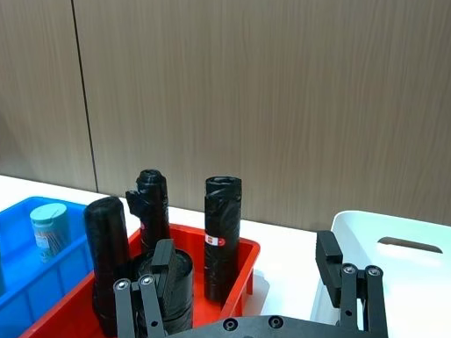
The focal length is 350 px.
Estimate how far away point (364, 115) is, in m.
0.531
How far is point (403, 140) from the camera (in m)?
0.523
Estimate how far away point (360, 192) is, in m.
0.569
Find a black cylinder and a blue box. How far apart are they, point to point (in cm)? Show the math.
Black cylinder: at (223, 198), depth ~ 41.4 cm
Blue box: at (38, 284), depth ~ 39.8 cm
Difference across the image ~ 23.6 cm
Depth difference = 41.4 - 39.8 = 1.6 cm
Total distance = sqrt(difference across the image**2 + depth difference**2) = sqrt(23.6**2 + 1.6**2) = 23.7 cm
